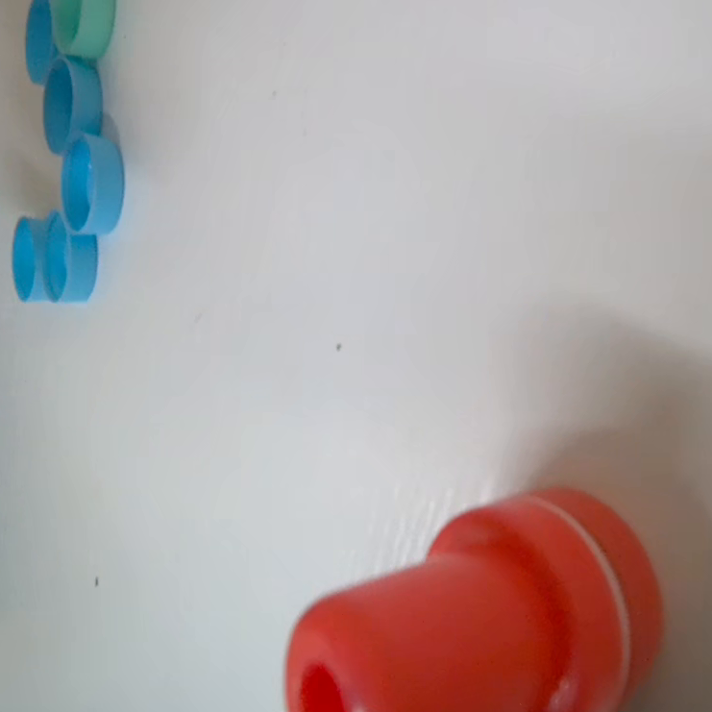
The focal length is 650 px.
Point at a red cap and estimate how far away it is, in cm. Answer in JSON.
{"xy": [493, 648], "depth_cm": 6.2}
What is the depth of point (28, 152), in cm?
22.2
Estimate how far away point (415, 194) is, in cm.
9.9
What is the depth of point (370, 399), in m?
0.107
